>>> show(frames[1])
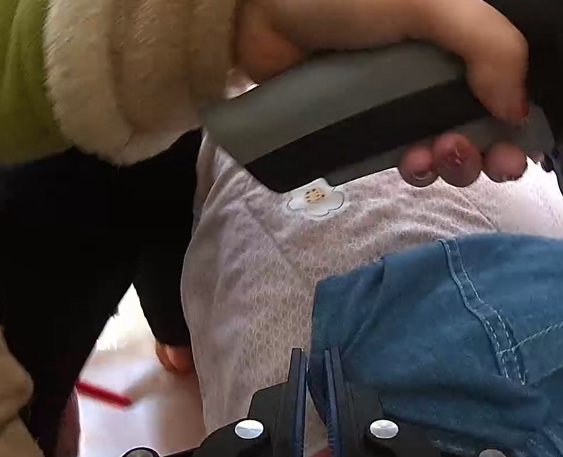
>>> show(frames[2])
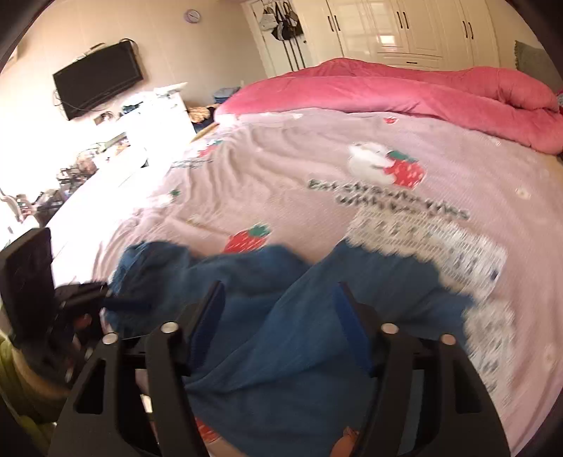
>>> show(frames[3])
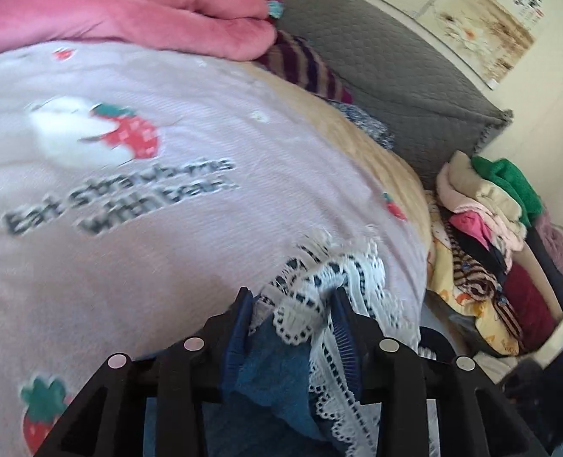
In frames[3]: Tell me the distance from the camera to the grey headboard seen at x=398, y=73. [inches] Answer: Approx. 40.0 inches
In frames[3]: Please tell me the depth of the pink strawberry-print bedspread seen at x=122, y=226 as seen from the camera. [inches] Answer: Approx. 6.7 inches
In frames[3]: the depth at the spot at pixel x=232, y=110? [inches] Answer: Approx. 15.0 inches
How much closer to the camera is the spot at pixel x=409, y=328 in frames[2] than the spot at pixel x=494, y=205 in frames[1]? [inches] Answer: 1.7 inches
